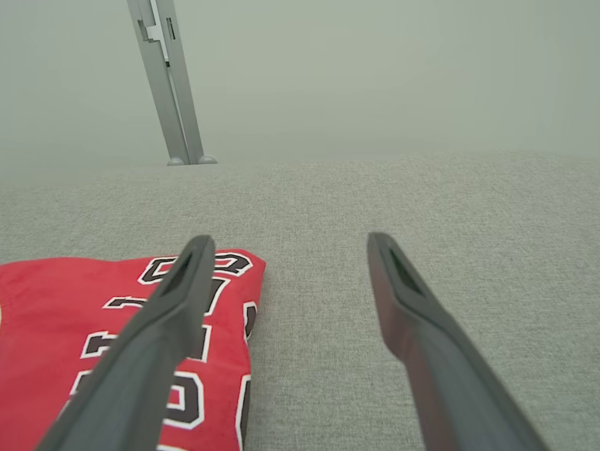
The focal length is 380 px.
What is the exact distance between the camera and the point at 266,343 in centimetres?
22.7

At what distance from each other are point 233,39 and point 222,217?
460 millimetres

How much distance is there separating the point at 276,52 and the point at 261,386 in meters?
0.615

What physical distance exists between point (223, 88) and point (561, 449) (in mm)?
693

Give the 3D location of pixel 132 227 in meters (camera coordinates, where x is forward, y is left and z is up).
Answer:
(0.329, 0.149, -0.002)

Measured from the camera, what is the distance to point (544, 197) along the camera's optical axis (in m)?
0.358

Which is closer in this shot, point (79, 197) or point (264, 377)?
point (264, 377)

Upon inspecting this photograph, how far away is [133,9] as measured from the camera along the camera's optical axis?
62.7 centimetres

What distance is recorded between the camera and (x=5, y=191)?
415mm

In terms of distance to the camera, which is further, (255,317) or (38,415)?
(255,317)

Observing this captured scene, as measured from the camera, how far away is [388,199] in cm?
35.9

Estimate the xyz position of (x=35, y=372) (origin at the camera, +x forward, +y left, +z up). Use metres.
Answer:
(0.172, 0.125, -0.070)

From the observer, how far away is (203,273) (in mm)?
95

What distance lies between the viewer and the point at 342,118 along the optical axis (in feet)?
2.453

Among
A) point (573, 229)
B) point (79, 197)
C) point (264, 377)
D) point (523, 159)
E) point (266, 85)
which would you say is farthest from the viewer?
point (266, 85)

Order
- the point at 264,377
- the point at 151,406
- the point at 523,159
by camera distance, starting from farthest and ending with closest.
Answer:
the point at 523,159, the point at 264,377, the point at 151,406

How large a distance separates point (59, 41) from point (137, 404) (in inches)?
31.72

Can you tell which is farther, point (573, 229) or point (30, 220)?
point (30, 220)

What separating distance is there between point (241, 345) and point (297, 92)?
61.0cm

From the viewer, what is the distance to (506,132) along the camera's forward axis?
2.538 ft

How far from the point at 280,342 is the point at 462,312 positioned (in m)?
0.114

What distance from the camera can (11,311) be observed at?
210 mm

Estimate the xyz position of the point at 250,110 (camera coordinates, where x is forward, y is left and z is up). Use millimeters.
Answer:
(734, 97, 224)
